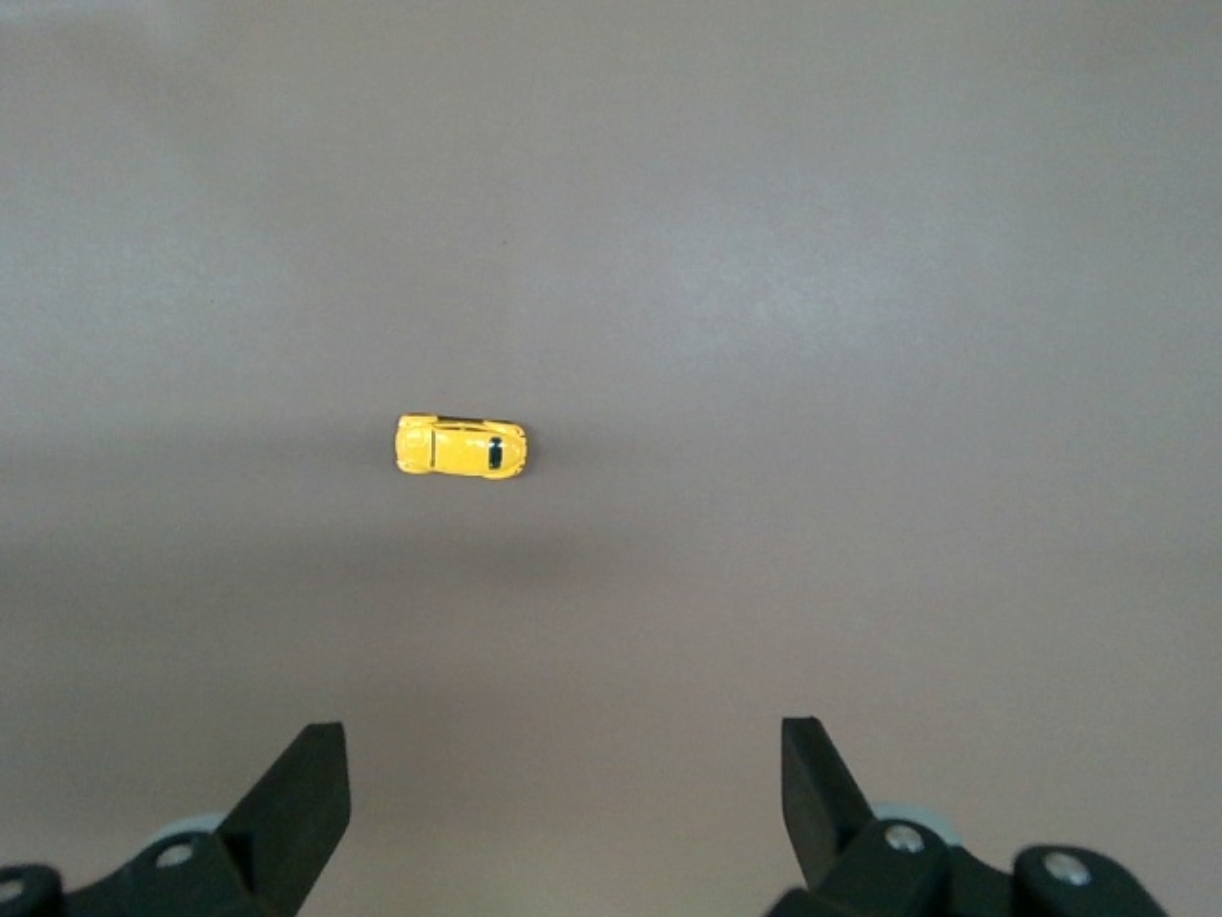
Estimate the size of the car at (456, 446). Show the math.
True span ≈ 10.3 cm
Edges: (395, 442), (525, 451)
Apparent span = sqrt((525 - 395)^2 + (451 - 442)^2) = 130 px
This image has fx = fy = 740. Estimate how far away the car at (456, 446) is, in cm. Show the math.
Distance = focal length * true span / apparent span = 740 * 10.3 / 130 = 58.6 cm
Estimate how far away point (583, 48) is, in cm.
56.4
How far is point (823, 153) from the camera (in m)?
0.567
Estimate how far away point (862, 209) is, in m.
0.571
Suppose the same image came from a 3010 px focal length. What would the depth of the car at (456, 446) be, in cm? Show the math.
Distance = focal length * true span / apparent span = 3010 * 10.3 / 130 = 238.5 cm
